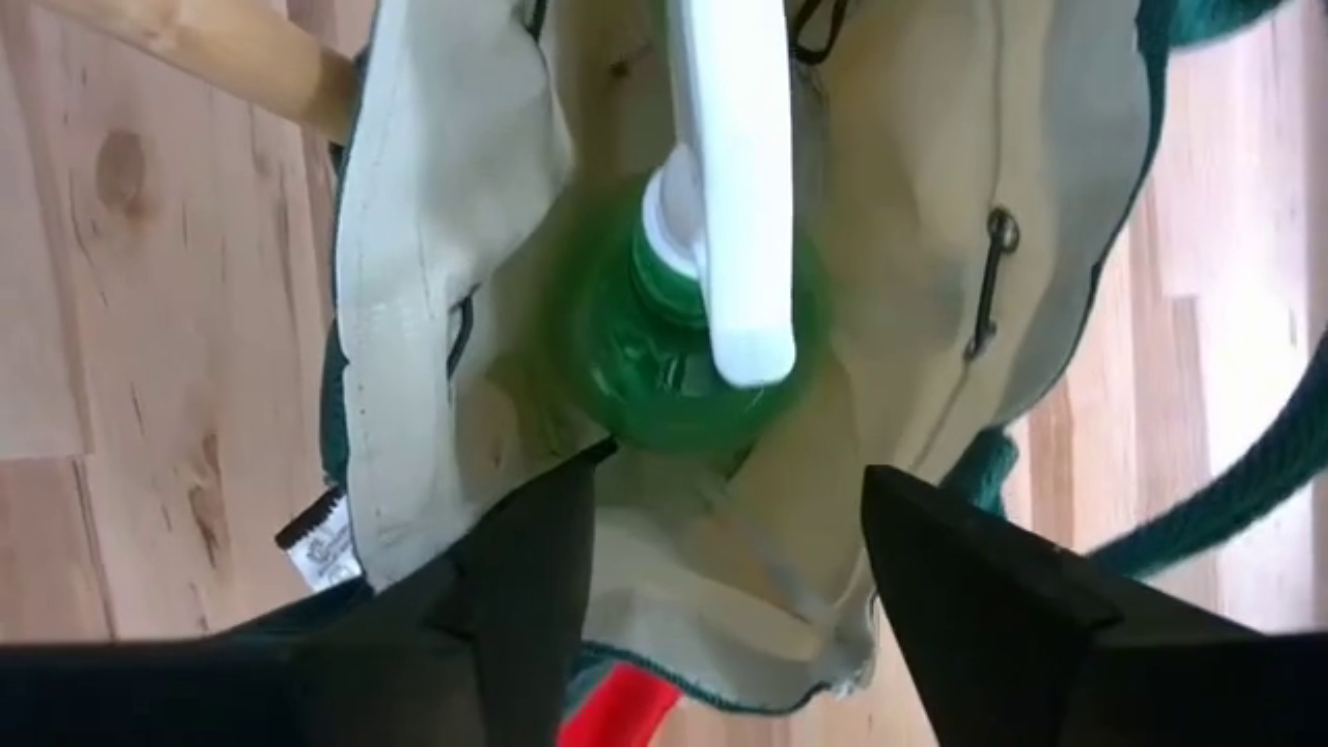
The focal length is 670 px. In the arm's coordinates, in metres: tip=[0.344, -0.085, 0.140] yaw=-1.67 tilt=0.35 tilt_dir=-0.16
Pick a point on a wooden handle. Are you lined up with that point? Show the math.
Wooden handle: pixel (229, 40)
Where the gripper would land: (696, 418)
Offset right in the image ≈ -0.083 m
Offset up in the image ≈ 0.072 m
Image right, in the arm's axes = (cos(yaw), sin(yaw)) = (cos(-1.67), sin(-1.67)) = (-0.099, -0.995)
Image up, in the arm's axes = (-sin(yaw), cos(yaw)) = (0.995, -0.099)
Move = offset right * image right + offset up * image up = -0.083 * (-0.099, -0.995) + 0.072 * (0.995, -0.099) = (0.080, 0.075) m
Target = tip + move = (0.344, -0.085) + (0.080, 0.075) = (0.424, -0.010) m
Distance to move = sqrt(0.080^2 + 0.075^2) = 0.110 m
Lined up (within 0.02 m)? 0.110 >= 0.02, so no
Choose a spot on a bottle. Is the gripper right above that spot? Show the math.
Bottle: pixel (708, 216)
Where the gripper would land: (696, 418)
Offset right in the image ≈ -0.005 m
Offset up in the image ≈ 0.043 m
Image right, in the arm's axes = (cos(yaw), sin(yaw)) = (cos(-1.67), sin(-1.67)) = (-0.099, -0.995)
Image up, in the arm's axes = (-sin(yaw), cos(yaw)) = (0.995, -0.099)
Move = offset right * image right + offset up * image up = -0.005 * (-0.099, -0.995) + 0.043 * (0.995, -0.099) = (0.043, 0.001) m
Target = tip + move = (0.344, -0.085) + (0.043, 0.001) = (0.387, -0.084) m
Distance to move = sqrt(0.043^2 + 0.001^2) = 0.043 m
Lined up (within 0.02 m)? 0.043 >= 0.02, so no
